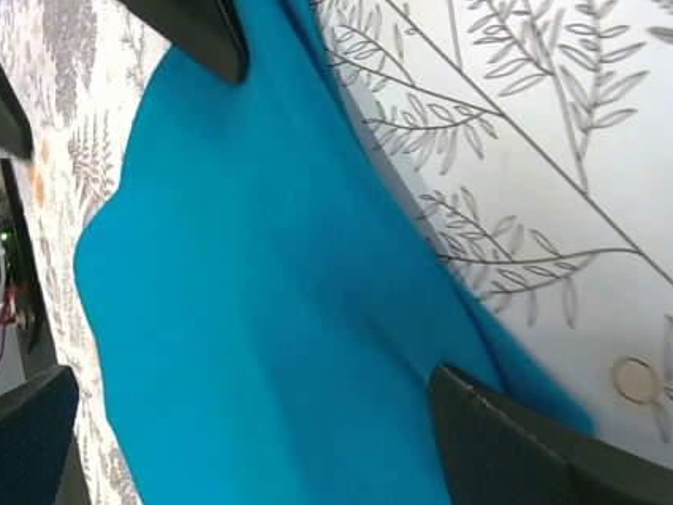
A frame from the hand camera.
Question: What is the forward (approach-axis) distance from the jaw tips to the teal cloth at pixel (x=274, y=314), in cm? Round it.
Answer: 4

Question: Hey, is the hand aimed at the teal cloth at pixel (x=274, y=314) to within about 1 cm? Yes or no?
Answer: no

